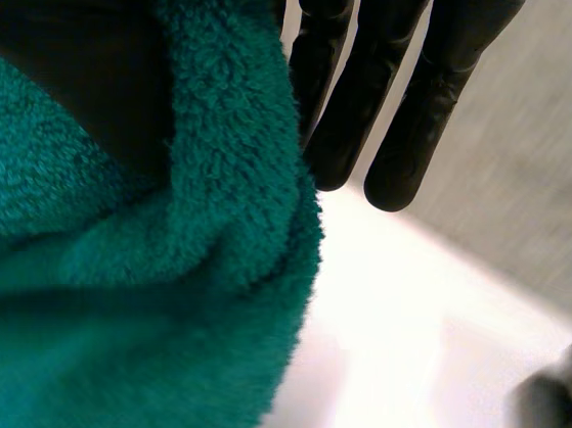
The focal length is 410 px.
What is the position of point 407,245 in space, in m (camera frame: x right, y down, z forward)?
(0.154, 0.040, 0.522)

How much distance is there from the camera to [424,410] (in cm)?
28.8

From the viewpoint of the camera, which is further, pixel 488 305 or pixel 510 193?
pixel 510 193

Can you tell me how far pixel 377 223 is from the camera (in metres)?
0.543

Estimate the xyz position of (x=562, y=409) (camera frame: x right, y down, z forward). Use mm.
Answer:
(215, 152, 329)

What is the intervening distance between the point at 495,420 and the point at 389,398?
0.308 ft

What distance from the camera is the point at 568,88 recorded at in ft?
1.767

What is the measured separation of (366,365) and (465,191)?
0.419 meters

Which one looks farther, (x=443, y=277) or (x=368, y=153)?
(x=368, y=153)

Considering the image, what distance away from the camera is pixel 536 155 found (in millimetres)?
574

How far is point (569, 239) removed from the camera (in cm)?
58.2

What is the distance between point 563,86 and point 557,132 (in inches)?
2.37

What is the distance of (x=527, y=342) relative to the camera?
43.6 cm

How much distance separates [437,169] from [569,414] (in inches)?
15.31

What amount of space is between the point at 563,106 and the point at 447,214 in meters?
0.211

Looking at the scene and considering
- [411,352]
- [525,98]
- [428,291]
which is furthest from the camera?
[525,98]

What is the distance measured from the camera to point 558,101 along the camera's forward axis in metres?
0.547

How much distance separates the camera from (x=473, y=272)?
21.25 inches

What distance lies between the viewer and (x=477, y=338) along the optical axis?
39.9 centimetres

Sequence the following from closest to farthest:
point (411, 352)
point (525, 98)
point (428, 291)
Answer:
point (411, 352) → point (428, 291) → point (525, 98)

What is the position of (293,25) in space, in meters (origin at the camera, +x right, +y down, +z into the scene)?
(0.012, -0.327, 0.684)

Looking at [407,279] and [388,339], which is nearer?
[388,339]

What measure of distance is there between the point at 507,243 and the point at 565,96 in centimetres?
21.9
